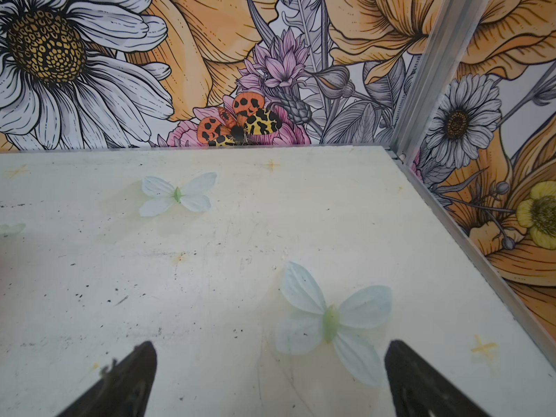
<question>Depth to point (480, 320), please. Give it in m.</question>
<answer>0.225</answer>
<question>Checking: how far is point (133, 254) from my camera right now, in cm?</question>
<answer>24.2</answer>
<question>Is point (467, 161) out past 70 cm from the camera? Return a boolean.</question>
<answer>false</answer>
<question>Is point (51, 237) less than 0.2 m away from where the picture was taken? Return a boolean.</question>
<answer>false</answer>
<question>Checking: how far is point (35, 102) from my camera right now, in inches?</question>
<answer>14.3</answer>
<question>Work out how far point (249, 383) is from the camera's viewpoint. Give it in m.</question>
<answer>0.175</answer>
